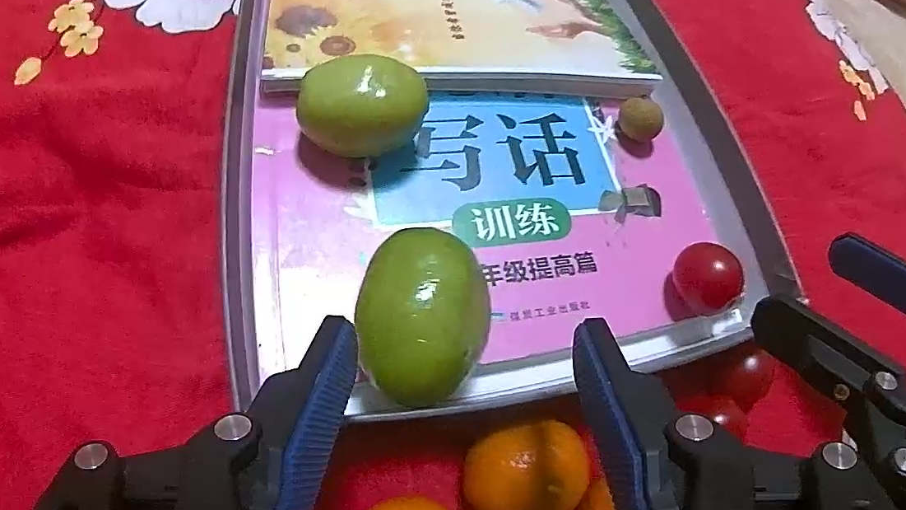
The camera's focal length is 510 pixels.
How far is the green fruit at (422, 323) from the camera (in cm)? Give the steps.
Real size: about 5.3 cm
Endpoints: (422, 227), (422, 406)
Size in pixels = 406 - 227 = 179 px
Distance = focal length * real size / size in pixels = 510 * 5.3 / 179 = 15.1 cm
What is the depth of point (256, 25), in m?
0.215
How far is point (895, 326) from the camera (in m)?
0.231
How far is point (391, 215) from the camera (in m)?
0.197
